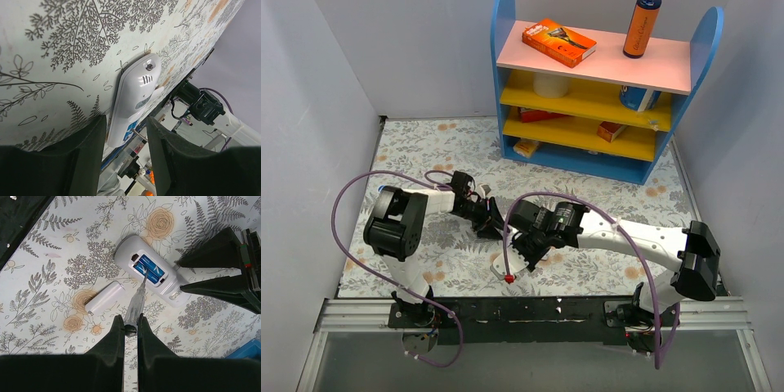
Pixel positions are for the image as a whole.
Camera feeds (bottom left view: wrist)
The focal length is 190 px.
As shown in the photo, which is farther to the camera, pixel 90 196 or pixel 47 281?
pixel 47 281

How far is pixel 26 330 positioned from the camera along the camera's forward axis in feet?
0.880

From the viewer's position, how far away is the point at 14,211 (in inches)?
7.80

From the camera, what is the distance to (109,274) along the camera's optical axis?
26.4 cm

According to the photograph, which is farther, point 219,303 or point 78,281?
point 219,303

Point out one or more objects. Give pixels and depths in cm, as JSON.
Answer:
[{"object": "thin metal rod", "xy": [137, 299], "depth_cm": 15.7}, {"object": "remote control", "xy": [152, 276], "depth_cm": 26.1}]

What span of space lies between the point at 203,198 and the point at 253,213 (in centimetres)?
9.5

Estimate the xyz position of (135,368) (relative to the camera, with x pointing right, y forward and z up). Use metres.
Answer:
(0.011, 0.379, -0.147)

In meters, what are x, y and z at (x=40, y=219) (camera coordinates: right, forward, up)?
(-0.098, 0.207, 0.081)

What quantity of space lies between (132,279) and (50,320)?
0.426 feet

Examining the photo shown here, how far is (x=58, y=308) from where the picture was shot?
26.6 cm

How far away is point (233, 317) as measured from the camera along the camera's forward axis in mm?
391

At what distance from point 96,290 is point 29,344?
128mm

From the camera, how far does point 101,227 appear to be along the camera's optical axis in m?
0.229

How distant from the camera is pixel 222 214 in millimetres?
268

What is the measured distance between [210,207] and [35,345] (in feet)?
1.048

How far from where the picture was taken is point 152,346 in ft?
0.265

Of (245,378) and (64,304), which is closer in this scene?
(245,378)
